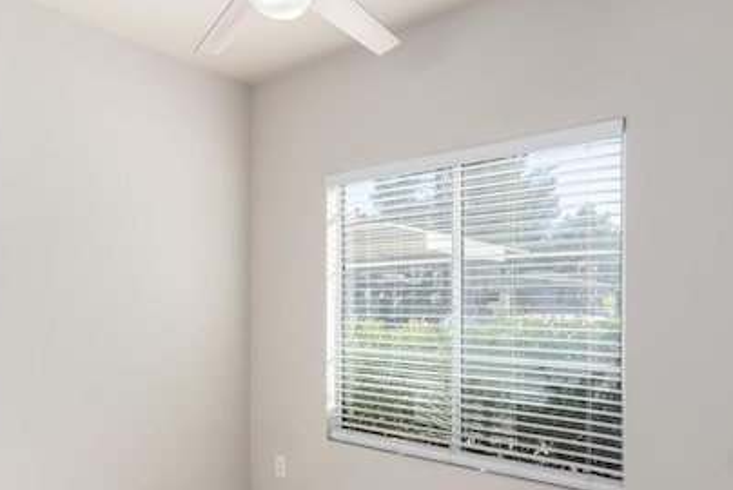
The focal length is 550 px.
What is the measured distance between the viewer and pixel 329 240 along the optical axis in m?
3.08

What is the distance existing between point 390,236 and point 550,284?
867mm

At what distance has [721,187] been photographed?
2.01 m

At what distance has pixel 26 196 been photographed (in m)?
2.34

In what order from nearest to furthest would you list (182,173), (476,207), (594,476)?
(594,476), (476,207), (182,173)

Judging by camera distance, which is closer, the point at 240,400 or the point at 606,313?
the point at 606,313

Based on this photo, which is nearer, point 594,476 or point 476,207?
point 594,476

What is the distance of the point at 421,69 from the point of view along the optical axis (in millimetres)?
2774

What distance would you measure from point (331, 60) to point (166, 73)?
0.91 m

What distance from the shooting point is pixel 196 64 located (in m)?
3.17

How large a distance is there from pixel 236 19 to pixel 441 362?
173 centimetres

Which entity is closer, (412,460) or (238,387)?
(412,460)

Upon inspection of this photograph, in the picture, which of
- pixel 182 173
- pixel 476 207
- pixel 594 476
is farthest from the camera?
pixel 182 173

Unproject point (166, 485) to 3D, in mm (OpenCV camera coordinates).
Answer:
(-1106, 1324, 2811)

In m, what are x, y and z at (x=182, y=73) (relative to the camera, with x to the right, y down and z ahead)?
(-1.05, -0.96, 3.11)

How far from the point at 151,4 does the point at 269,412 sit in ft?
7.43

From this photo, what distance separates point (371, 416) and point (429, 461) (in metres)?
0.41

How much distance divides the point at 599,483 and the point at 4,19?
313 centimetres

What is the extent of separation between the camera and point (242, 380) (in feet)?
10.8

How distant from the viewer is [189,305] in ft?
9.96

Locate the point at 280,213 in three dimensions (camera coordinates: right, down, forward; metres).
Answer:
(-0.53, -0.18, 3.29)

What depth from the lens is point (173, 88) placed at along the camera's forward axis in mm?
3059

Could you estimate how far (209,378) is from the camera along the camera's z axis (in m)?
3.11
